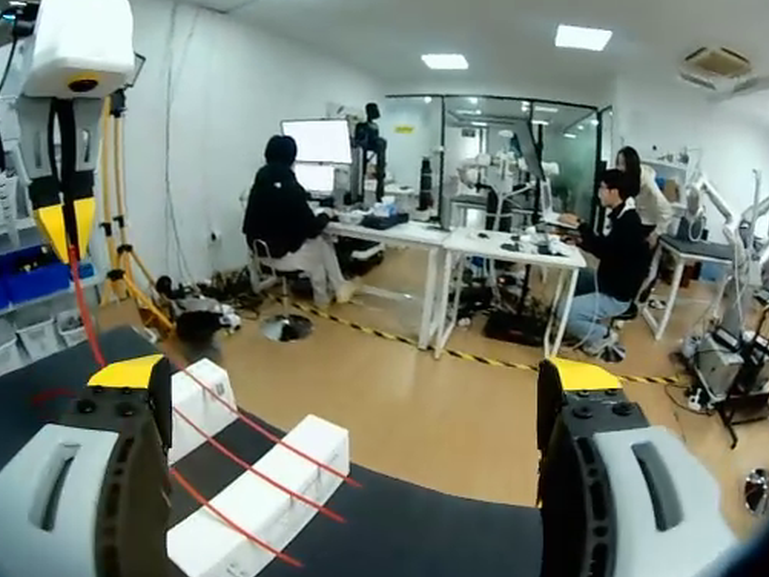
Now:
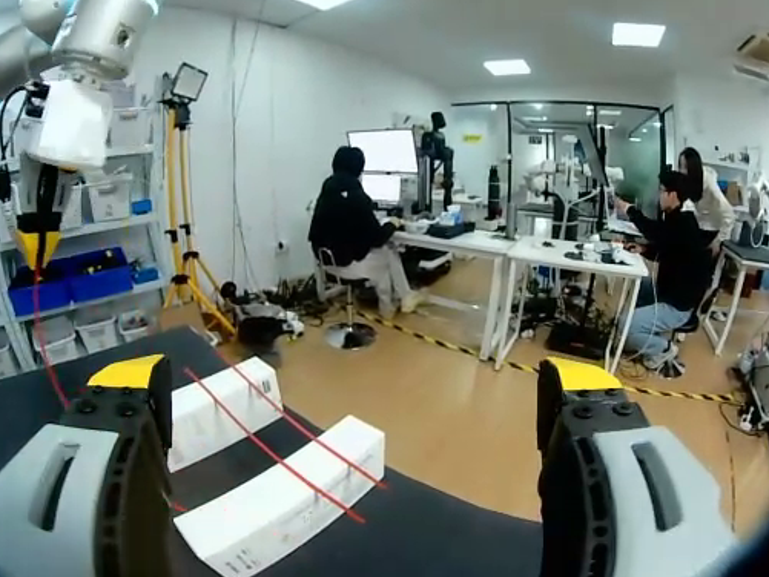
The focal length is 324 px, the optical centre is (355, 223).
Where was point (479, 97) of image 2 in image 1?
[415, 90]
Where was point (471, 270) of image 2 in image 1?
[404, 260]
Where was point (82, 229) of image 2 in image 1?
[16, 224]
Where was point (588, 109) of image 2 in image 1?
[524, 105]
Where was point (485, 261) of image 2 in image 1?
[419, 251]
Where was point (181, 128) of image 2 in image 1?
[116, 115]
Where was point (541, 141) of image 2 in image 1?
[474, 135]
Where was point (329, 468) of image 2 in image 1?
[300, 471]
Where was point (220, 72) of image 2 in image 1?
[157, 57]
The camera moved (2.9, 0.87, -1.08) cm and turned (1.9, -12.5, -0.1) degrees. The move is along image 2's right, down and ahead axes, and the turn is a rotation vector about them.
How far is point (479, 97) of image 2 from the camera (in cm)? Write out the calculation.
In image 1: (415, 90)
Lens distortion: too large to triangulate
Depth by eye ≈ 542.0 cm
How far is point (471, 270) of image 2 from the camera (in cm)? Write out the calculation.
In image 1: (404, 260)
Lens distortion: small
Corrected for the turn = (404, 260) rotated by (-1.9, 12.5, 0.1) degrees = (480, 274)
Parallax in x = 480 − 471 = 9 px, too small to triangulate
Depth by eye ≈ 352.2 cm
